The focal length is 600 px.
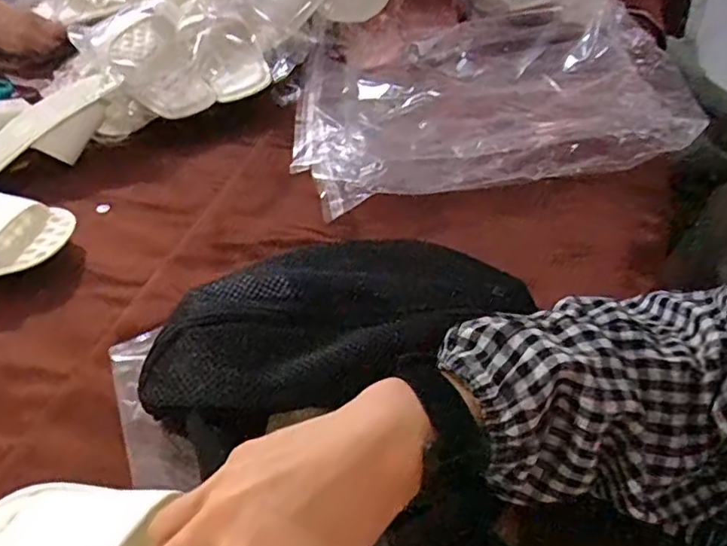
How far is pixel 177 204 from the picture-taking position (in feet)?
2.015

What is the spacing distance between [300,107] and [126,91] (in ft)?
0.679

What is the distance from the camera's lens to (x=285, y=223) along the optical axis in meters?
0.561

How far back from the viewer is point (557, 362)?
10.86 inches

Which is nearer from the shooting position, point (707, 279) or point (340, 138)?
point (340, 138)

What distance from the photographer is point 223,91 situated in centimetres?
71.3

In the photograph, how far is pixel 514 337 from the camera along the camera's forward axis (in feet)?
0.966

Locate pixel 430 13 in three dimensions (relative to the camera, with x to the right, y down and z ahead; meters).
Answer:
(0.097, -0.375, 0.869)

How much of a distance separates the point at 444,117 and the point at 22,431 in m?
0.465

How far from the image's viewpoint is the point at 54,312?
1.682 ft

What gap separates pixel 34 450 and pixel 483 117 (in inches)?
19.54

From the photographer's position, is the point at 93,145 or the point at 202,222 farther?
the point at 93,145

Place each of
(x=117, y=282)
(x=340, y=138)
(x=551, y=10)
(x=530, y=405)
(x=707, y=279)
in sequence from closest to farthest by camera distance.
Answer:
(x=530, y=405) < (x=117, y=282) < (x=340, y=138) < (x=551, y=10) < (x=707, y=279)

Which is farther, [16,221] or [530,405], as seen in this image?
[16,221]

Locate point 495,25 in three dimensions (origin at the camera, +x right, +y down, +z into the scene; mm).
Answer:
(158, -296, 720)

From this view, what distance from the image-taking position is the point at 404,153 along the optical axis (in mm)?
591

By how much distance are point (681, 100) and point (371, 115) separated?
11.93 inches

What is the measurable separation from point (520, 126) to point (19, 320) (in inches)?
19.35

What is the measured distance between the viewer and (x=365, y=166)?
56.3cm

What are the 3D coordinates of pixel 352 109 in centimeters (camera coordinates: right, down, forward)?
(-1.2, -18.0, 66.3)

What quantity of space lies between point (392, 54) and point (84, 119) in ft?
1.225

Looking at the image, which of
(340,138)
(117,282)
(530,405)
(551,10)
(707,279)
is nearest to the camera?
(530,405)

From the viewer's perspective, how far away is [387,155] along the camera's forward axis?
578 mm
